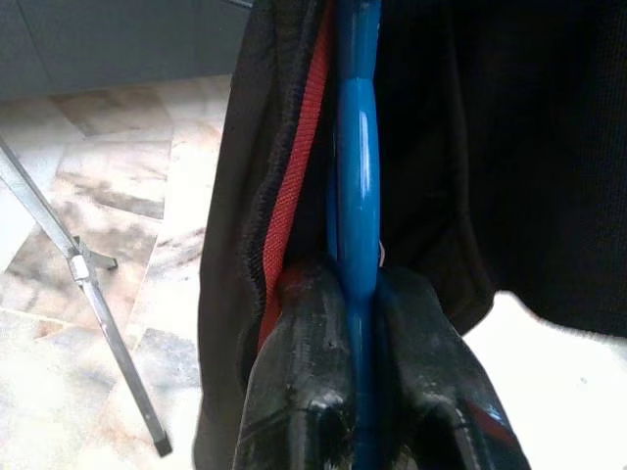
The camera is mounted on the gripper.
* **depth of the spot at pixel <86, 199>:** 108 centimetres
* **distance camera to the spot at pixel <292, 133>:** 8 centimetres
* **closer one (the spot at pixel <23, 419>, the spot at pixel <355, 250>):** The spot at pixel <355, 250>
